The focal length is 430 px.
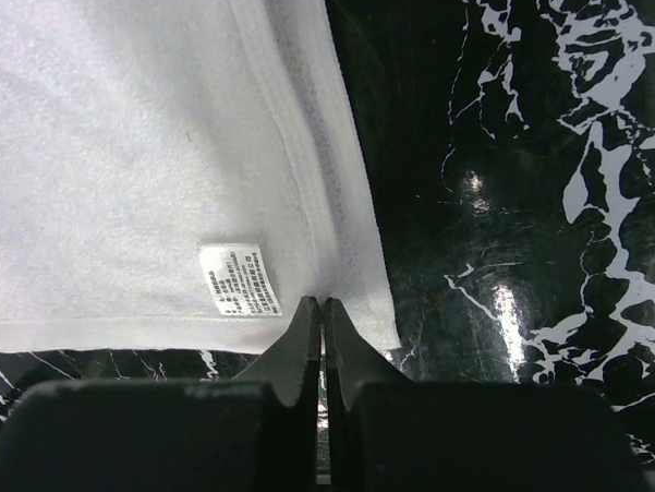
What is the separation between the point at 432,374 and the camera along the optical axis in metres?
0.179

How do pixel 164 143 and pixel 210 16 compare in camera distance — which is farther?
pixel 164 143

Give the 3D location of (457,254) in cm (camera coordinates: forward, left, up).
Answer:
(14.3, -4.4, -0.3)

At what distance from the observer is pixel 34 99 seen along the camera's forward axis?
0.447 ft

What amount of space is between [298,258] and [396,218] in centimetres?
3.8

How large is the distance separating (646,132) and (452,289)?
0.237 feet

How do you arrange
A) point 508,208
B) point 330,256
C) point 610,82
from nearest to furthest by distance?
point 610,82
point 508,208
point 330,256

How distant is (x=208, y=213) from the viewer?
150 mm

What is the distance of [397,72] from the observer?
0.115 m

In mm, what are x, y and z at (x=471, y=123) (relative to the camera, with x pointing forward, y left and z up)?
(119, -40, 34)

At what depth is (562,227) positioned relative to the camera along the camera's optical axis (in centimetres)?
13.0

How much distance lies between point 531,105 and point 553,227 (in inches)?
1.56

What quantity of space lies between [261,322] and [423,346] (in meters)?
0.067

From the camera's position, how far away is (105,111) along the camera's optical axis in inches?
5.28

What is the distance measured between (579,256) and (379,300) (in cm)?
6.8

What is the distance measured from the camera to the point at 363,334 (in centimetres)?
17.1

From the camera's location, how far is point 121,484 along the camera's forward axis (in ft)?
0.096

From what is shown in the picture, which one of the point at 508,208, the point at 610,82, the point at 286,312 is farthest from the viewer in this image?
the point at 286,312

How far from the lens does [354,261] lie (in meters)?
0.152

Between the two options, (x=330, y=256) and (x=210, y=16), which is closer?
(x=210, y=16)

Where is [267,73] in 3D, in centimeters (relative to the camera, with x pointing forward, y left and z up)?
(11.9, 1.7, 4.8)

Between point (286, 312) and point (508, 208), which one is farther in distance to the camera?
point (286, 312)

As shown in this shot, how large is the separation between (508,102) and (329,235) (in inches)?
2.64
